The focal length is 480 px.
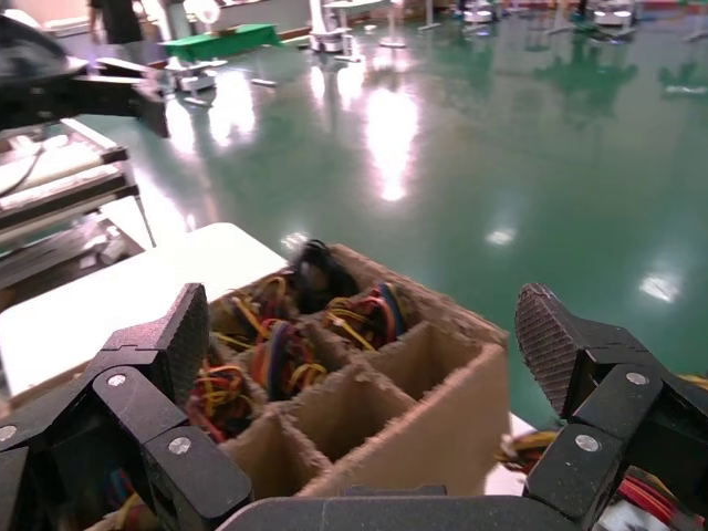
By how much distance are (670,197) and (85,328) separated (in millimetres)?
2650

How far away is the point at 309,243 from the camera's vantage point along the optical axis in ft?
1.887

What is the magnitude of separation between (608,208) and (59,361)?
2.425m

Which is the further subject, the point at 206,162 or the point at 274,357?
the point at 206,162

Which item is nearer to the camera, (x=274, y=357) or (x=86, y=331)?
(x=274, y=357)

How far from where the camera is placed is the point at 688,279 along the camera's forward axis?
1.931 meters

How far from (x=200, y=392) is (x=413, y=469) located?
0.653ft

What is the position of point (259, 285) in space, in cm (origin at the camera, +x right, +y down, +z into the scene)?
(-11.2, 2.4, 56.5)

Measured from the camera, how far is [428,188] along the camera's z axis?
277.3 centimetres

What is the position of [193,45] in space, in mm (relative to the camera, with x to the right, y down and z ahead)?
(-1554, -2113, 4567)

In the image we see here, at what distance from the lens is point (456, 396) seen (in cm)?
40.8

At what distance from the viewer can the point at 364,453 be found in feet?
1.177

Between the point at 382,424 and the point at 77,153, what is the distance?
1.356 meters

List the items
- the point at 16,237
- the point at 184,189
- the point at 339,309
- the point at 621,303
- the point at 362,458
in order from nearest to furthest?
the point at 362,458 < the point at 339,309 < the point at 16,237 < the point at 621,303 < the point at 184,189

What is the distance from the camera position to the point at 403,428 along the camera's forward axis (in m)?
0.375

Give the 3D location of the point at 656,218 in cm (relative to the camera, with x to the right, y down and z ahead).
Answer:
(141.4, -22.0, 232.6)

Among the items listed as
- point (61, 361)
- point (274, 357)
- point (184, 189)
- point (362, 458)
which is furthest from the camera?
point (184, 189)

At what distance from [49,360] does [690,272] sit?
219.7 centimetres

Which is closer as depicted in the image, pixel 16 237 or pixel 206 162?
pixel 16 237

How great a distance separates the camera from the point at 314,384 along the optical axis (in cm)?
46.4

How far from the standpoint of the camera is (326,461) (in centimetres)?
37.5

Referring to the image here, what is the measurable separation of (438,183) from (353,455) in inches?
101.49

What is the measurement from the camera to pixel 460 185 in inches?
109.29
